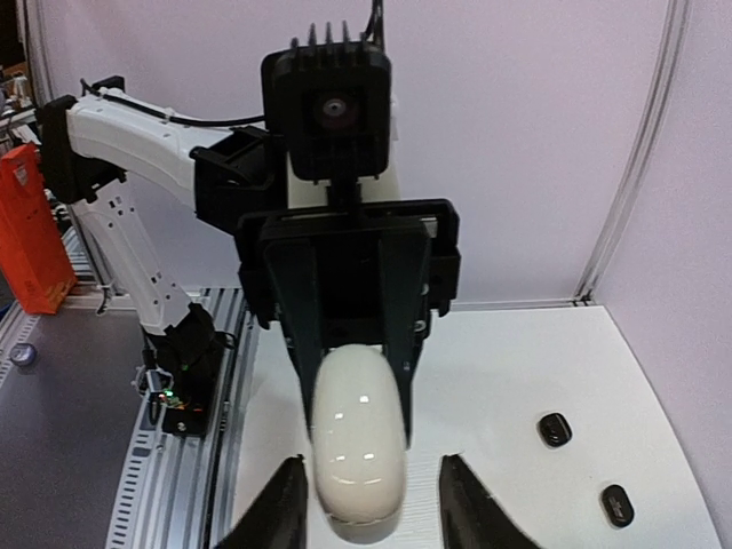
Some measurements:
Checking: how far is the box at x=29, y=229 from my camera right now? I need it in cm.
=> 55.1 centimeters.
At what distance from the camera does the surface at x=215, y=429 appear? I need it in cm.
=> 50.1 centimeters.
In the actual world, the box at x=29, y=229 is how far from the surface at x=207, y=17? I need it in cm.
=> 52.1 centimeters.
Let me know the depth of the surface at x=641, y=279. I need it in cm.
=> 61.6 centimeters.
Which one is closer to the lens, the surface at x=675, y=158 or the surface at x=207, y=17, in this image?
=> The surface at x=207, y=17.
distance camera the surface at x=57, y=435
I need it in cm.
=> 44.3 centimeters.
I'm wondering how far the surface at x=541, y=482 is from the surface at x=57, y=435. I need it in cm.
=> 72.9 centimeters.
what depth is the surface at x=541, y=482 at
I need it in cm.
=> 44.9 centimeters.
